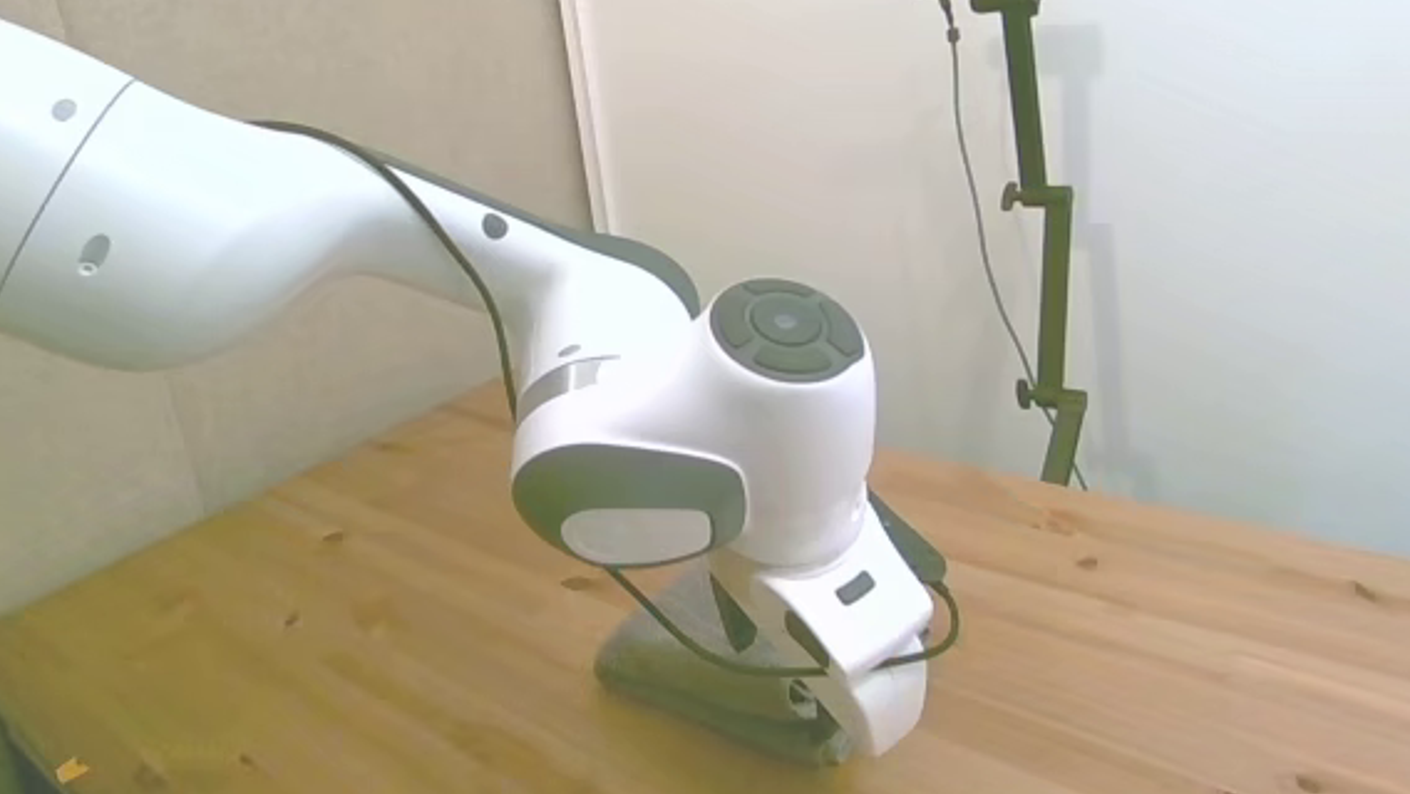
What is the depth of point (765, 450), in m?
0.436
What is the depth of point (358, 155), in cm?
46.1
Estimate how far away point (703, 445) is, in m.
0.436
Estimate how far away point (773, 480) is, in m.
0.447
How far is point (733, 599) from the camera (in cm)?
63.8
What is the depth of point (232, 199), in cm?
36.7
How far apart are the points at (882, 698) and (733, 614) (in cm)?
17.1
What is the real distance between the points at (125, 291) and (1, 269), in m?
0.040
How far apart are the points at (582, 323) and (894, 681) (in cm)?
24.1
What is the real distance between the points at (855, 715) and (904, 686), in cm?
4.2
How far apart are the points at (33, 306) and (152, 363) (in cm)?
4.7
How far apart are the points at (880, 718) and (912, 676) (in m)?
0.027
